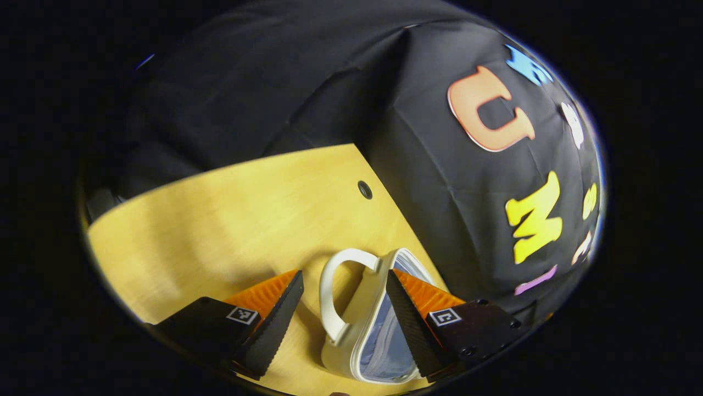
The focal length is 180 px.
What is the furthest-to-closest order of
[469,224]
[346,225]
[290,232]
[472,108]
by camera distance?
[469,224], [472,108], [346,225], [290,232]

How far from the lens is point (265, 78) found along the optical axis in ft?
1.014

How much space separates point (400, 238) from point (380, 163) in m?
0.246

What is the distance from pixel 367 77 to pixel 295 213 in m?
0.472

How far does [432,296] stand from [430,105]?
49.5 cm

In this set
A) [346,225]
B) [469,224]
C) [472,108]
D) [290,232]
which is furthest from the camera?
[469,224]

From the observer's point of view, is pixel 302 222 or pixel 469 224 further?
pixel 469 224

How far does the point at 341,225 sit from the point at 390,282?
14.3cm

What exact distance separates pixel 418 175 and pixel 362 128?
0.223m

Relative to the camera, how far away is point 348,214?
29.0cm

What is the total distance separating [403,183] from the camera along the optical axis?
48.9 cm

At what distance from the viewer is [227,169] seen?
14.6 cm

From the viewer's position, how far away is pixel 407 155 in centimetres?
45.5

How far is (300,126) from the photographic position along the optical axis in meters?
0.504

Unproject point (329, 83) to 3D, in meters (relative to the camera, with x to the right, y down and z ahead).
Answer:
(-0.063, -0.385, 0.398)

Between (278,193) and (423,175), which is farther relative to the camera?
(423,175)

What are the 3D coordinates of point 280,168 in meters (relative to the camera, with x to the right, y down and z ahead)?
(-0.093, -0.049, 0.216)

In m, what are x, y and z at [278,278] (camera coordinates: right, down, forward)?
(-0.055, 0.067, 0.112)

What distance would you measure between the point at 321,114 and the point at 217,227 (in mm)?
485

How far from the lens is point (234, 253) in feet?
0.392

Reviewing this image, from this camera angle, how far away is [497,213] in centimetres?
41.1

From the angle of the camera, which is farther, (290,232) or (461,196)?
(461,196)

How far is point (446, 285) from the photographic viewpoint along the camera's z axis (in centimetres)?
57.2
